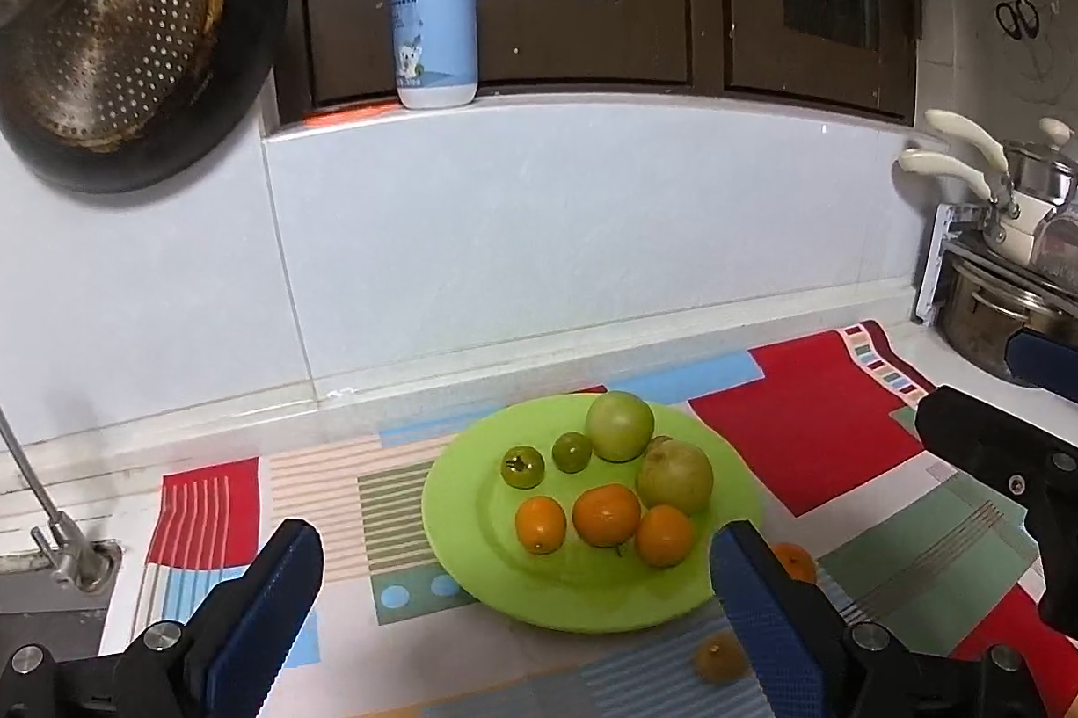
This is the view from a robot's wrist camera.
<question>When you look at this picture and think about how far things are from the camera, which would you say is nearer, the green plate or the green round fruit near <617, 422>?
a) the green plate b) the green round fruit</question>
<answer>a</answer>
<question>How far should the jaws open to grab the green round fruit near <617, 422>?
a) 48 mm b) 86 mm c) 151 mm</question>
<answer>a</answer>
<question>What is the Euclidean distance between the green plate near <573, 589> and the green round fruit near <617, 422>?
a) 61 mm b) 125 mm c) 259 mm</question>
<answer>b</answer>
